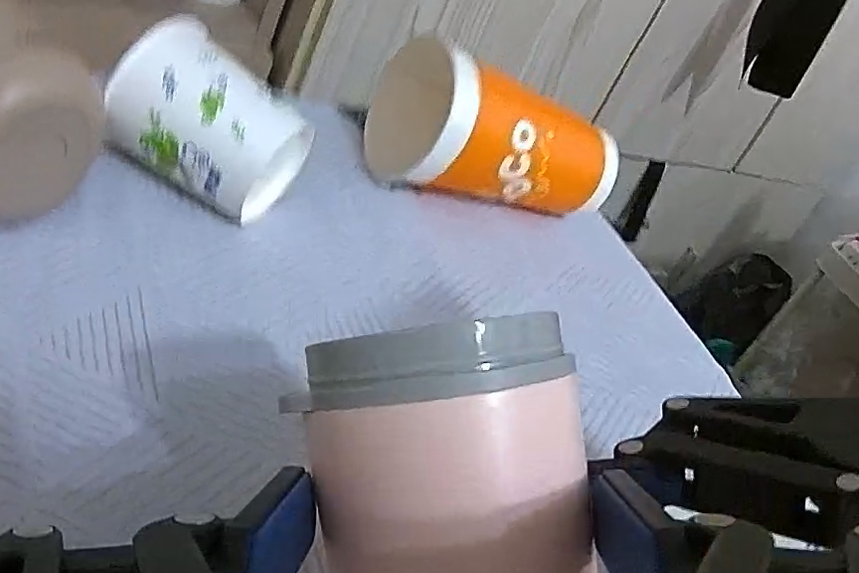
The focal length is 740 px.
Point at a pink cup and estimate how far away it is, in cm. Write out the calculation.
Position in the image: (440, 436)
Endpoints: (322, 523), (587, 494)
Size in pixels = √((587 - 322)² + (523 - 494)²) = 267 px
True size ≈ 5.2 cm
Depth = focal length × true size / size in pixels = 740 × 5.2 / 267 = 14.4 cm
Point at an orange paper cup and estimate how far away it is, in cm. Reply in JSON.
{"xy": [446, 121], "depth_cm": 35.5}
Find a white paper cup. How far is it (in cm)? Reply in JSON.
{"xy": [187, 108], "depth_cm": 29.1}
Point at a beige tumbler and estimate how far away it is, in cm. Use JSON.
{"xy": [4, 117], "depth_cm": 22.0}
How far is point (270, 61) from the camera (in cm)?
70.3
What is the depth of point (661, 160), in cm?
103.2
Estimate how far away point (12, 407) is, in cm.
21.1
